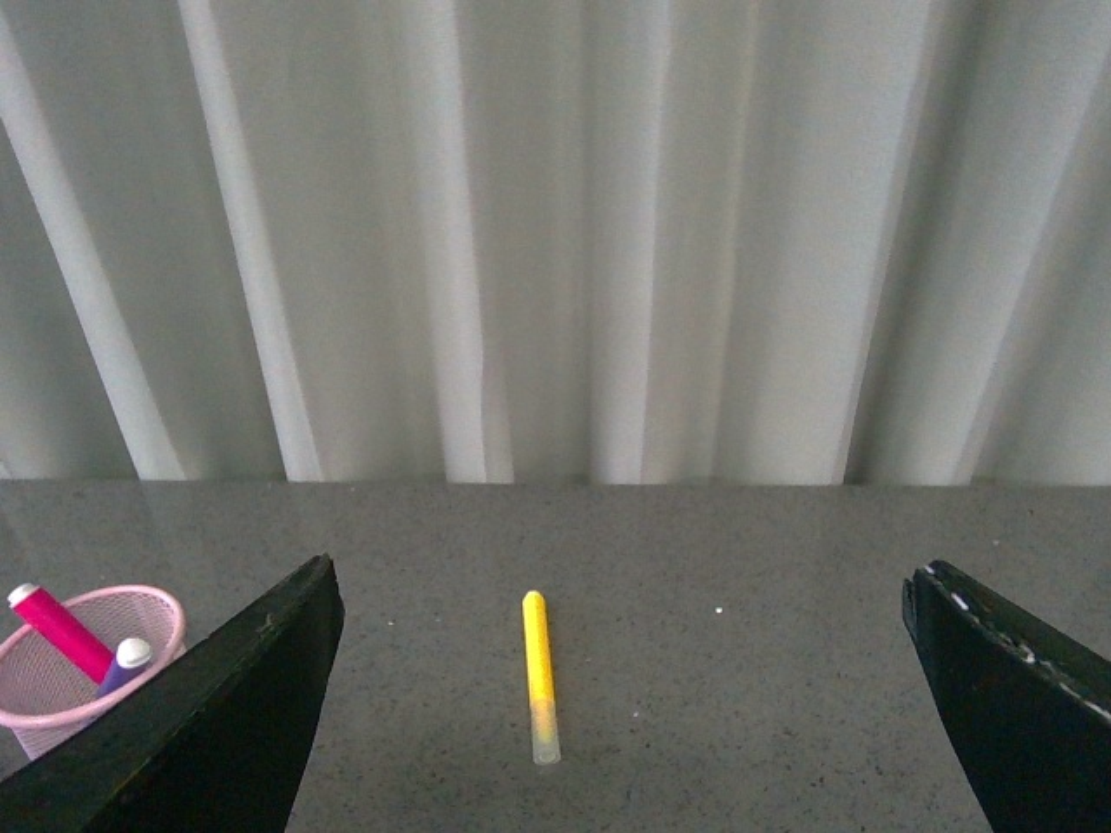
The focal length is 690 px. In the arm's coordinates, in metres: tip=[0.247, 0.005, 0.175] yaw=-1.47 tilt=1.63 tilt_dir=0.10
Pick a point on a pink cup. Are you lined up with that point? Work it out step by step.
Pink cup: pixel (89, 669)
Spot straight below the gripper: below the image
Error right in the image ≈ -0.271 m
Error up in the image ≈ 0.194 m
Image right, in the arm's axes = (cos(yaw), sin(yaw)) = (cos(-1.47), sin(-1.47)) = (0.101, -0.995)
Image up, in the arm's axes = (-sin(yaw), cos(yaw)) = (0.995, 0.101)
Move = error right · image right + error up · image up = -0.271 · (0.101, -0.995) + 0.194 · (0.995, 0.101) = (0.166, 0.289) m
New position = tip + move = (0.247, 0.005) + (0.166, 0.289) = (0.413, 0.294) m
Length of the move = √(0.166² + 0.289²) = 0.333 m
Lined up (within 0.02 m)? 0.333 ≥ 0.02, so no
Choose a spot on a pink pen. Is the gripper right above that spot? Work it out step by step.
Pink pen: pixel (63, 632)
Spot straight below the gripper: below the image
Error right in the image ≈ -0.279 m
Error up in the image ≈ 0.198 m
Image right, in the arm's axes = (cos(yaw), sin(yaw)) = (cos(-1.47), sin(-1.47)) = (0.101, -0.995)
Image up, in the arm's axes = (-sin(yaw), cos(yaw)) = (0.995, 0.101)
Move = error right · image right + error up · image up = -0.279 · (0.101, -0.995) + 0.198 · (0.995, 0.101) = (0.169, 0.298) m
New position = tip + move = (0.247, 0.005) + (0.169, 0.298) = (0.416, 0.303) m
Length of the move = √(0.169² + 0.298²) = 0.343 m
Lined up (within 0.02 m)? 0.343 ≥ 0.02, so no
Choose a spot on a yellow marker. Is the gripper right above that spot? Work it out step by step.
Yellow marker: pixel (540, 679)
Spot straight below the gripper: below the image
Error right in the image ≈ -0.027 m
Error up in the image ≈ 0.235 m
Image right, in the arm's axes = (cos(yaw), sin(yaw)) = (cos(-1.47), sin(-1.47)) = (0.101, -0.995)
Image up, in the arm's axes = (-sin(yaw), cos(yaw)) = (0.995, 0.101)
Move = error right · image right + error up · image up = -0.027 · (0.101, -0.995) + 0.235 · (0.995, 0.101) = (0.231, 0.051) m
New position = tip + move = (0.247, 0.005) + (0.231, 0.051) = (0.478, 0.056) m
Length of the move = √(0.231² + 0.051²) = 0.237 m
Lined up (within 0.02 m)? 0.237 ≥ 0.02, so no
